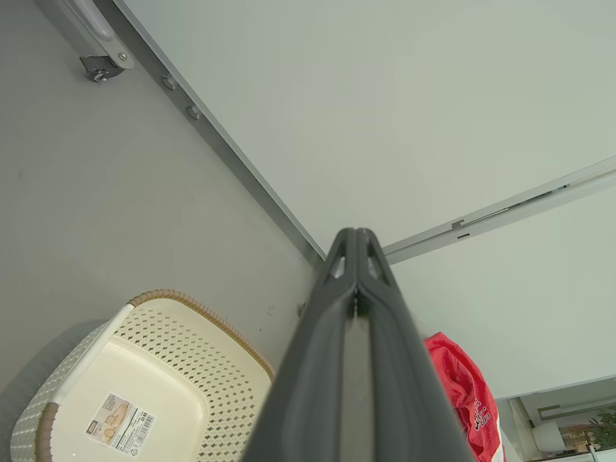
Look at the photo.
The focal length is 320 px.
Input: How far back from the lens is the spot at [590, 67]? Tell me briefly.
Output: The spot at [590, 67] has a depth from the camera of 0.555 meters.
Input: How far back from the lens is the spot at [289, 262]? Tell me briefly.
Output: The spot at [289, 262] has a depth from the camera of 0.959 meters.
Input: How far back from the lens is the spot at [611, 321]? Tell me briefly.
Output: The spot at [611, 321] has a depth from the camera of 0.949 meters.
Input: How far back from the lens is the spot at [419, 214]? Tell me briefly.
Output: The spot at [419, 214] has a depth from the camera of 0.850 meters.
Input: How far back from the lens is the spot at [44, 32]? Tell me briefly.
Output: The spot at [44, 32] has a depth from the camera of 0.599 meters.
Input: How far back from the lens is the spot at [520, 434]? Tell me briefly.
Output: The spot at [520, 434] has a depth from the camera of 3.296 meters.
